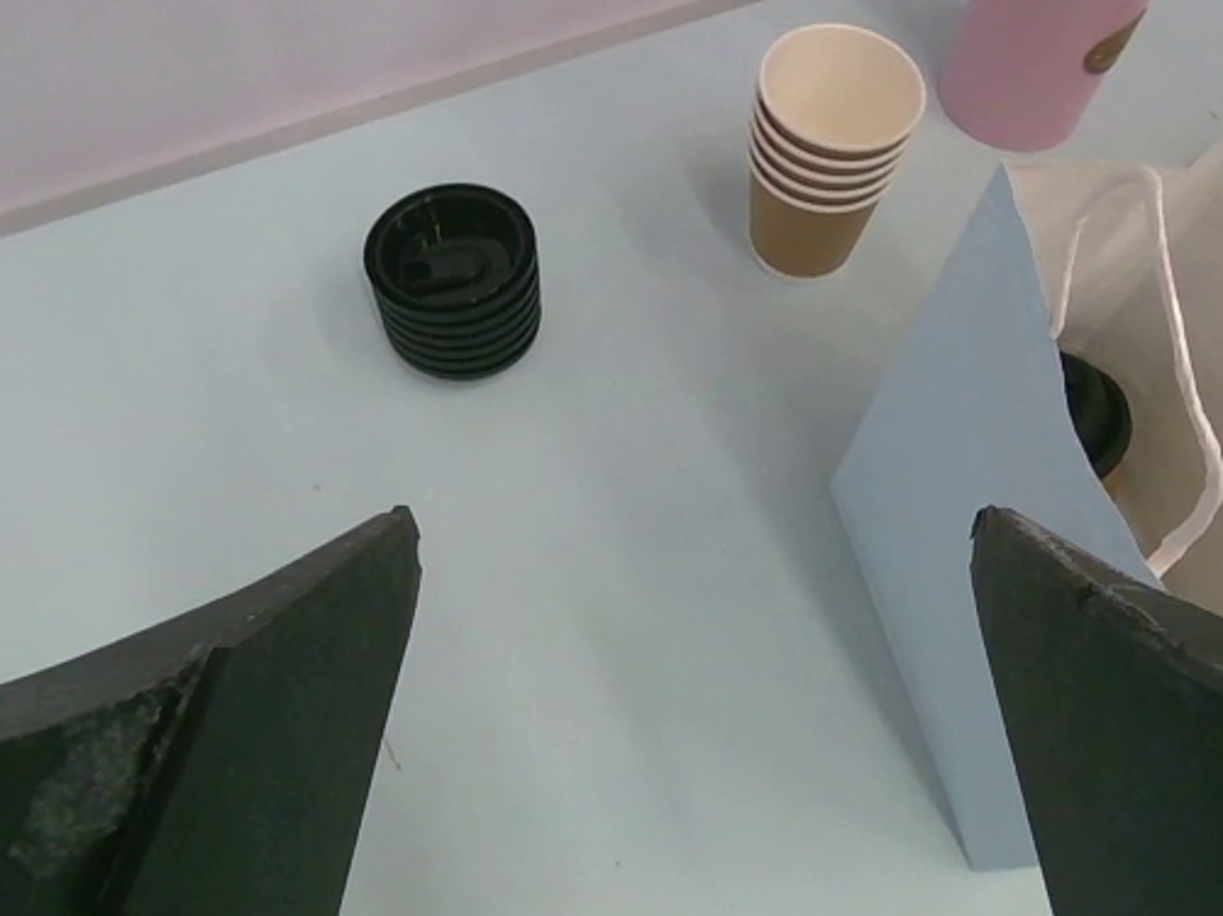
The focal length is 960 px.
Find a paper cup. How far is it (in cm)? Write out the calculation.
Position in the image: (843, 89)
Edge pixels: (760, 92), (923, 92)
Span in pixels = 923 - 760 = 163 px
True span: about 8.6 cm
Depth = focal length * true span / span in pixels = 960 * 8.6 / 163 = 50.7 cm
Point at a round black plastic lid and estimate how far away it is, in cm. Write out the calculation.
Position in the image: (1097, 401)
Edge pixels: (1080, 359), (1118, 462)
Span in pixels = sqrt((1118 - 1080)^2 + (462 - 359)^2) = 110 px
True span: about 4.8 cm
Depth = focal length * true span / span in pixels = 960 * 4.8 / 110 = 41.9 cm
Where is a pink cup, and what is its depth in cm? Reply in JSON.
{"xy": [1053, 10], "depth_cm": 57.2}
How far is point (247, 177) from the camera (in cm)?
60.7
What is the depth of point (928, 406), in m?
0.379
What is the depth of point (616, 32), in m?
0.701
